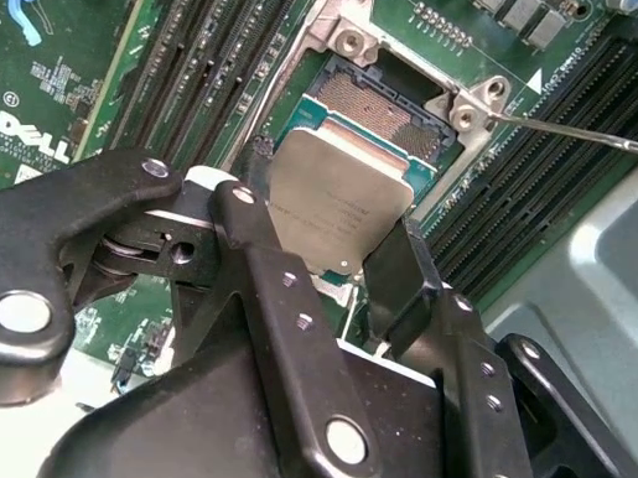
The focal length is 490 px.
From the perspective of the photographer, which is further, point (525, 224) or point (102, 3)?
point (525, 224)

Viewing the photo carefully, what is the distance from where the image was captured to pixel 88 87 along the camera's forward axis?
0.522 ft

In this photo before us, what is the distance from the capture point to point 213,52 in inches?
6.01

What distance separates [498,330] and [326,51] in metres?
0.133

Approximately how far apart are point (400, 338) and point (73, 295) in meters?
0.079

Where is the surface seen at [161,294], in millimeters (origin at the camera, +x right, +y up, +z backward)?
(-67, -24, -206)

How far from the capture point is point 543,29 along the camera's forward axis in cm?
15.0

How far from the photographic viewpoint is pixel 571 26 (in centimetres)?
15.7

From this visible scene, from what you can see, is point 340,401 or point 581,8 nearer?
point 340,401

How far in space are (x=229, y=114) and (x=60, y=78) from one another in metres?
0.058

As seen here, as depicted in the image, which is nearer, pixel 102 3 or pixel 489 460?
pixel 489 460

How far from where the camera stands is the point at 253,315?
77 millimetres

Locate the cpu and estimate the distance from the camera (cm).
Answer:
(336, 196), 14.7 cm

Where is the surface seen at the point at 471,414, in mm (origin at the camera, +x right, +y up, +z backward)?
(25, -29, -81)

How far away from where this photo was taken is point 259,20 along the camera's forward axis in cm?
15.0

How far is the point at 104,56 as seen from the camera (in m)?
0.154

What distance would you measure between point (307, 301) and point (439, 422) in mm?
31

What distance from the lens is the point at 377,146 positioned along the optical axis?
144 mm
